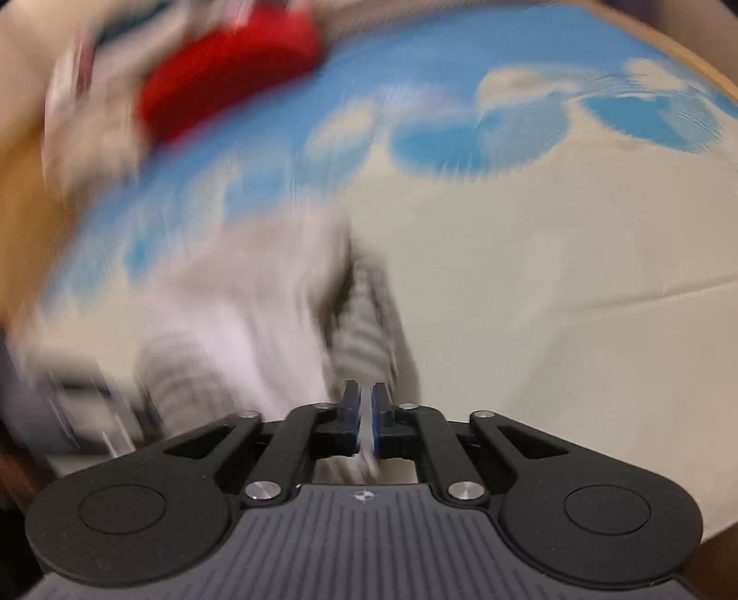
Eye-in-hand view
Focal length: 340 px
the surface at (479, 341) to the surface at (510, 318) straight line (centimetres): 3.4
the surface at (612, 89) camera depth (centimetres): 37.5
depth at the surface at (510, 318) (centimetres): 27.3
